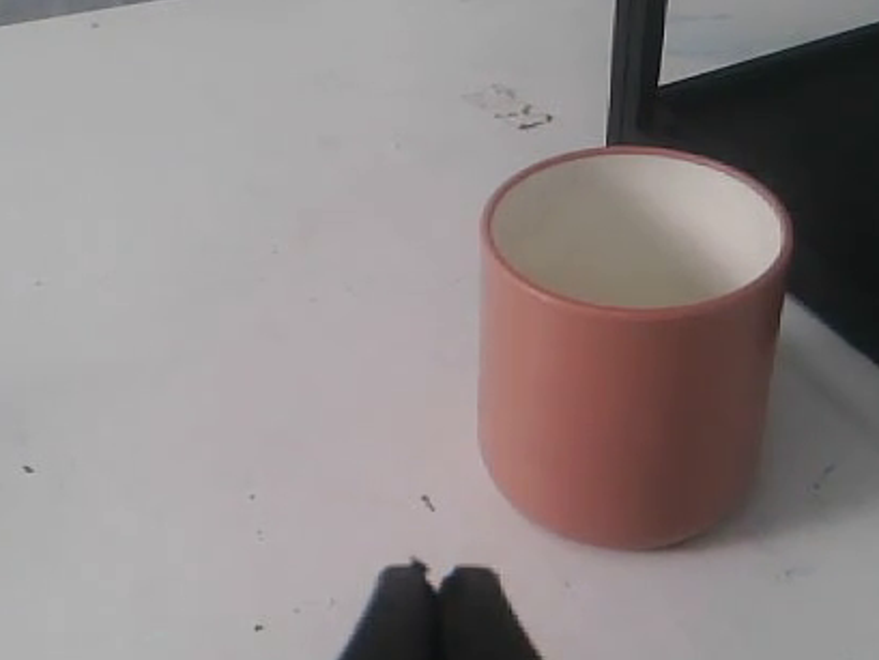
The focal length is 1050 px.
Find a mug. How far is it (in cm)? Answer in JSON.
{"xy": [632, 259], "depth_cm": 32.7}
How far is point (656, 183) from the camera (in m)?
0.31
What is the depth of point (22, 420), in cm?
35.9
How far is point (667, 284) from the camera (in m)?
0.33
